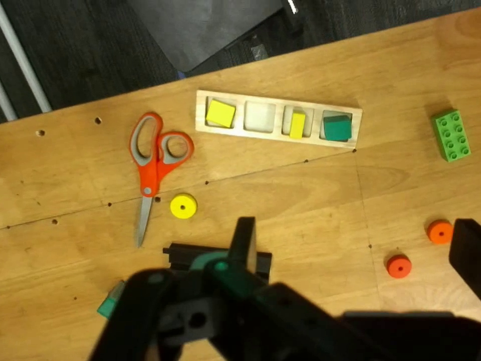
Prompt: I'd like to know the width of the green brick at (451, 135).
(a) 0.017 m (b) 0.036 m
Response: b

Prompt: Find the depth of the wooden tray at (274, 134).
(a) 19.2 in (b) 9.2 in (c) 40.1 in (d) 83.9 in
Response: a

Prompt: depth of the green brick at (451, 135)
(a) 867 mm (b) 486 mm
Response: b

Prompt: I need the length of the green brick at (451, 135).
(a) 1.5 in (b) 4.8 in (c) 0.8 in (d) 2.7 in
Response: d

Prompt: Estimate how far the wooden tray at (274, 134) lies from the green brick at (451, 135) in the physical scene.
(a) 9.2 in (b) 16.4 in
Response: a

